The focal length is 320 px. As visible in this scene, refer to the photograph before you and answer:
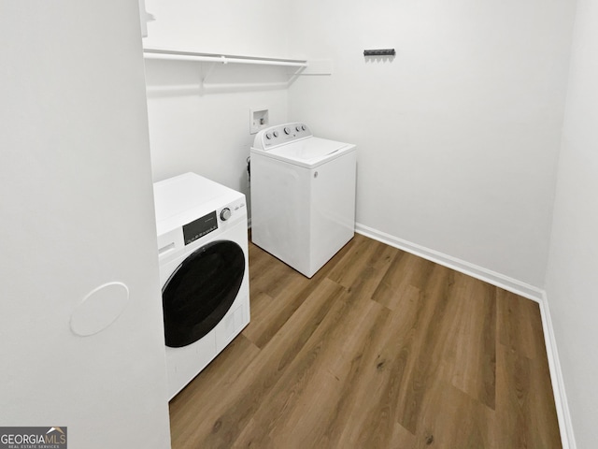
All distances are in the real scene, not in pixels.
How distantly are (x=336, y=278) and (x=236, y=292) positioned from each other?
82 centimetres

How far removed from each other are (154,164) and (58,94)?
4.92 ft

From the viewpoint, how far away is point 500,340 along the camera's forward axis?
5.50ft

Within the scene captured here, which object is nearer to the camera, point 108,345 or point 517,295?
point 108,345

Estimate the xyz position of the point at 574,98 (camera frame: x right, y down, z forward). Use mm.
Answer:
(1300, -594, 1498)

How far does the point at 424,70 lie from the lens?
205cm

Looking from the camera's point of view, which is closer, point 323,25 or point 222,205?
point 222,205

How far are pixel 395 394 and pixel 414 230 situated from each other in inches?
52.4

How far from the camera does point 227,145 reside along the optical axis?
2369 mm

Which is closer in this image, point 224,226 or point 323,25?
point 224,226

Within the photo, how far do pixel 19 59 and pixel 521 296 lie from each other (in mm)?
2490

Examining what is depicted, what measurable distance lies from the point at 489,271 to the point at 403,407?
4.09 ft

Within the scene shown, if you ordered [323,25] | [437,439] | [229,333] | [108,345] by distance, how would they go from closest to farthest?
[108,345] < [437,439] < [229,333] < [323,25]

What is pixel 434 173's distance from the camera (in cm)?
220

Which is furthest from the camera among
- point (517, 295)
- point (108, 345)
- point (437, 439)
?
point (517, 295)

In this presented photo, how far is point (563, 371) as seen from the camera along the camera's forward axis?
4.42 feet

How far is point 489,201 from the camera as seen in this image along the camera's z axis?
2018 millimetres

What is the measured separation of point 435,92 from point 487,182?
0.66m

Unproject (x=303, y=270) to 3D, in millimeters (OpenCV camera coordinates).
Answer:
(29, 319, 2189)

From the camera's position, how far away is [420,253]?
96.0 inches

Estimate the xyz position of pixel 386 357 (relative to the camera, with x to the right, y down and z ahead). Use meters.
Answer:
(0.43, 0.66, 1.57)

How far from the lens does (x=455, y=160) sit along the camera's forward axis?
82.0 inches

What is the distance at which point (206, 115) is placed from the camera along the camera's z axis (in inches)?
85.2
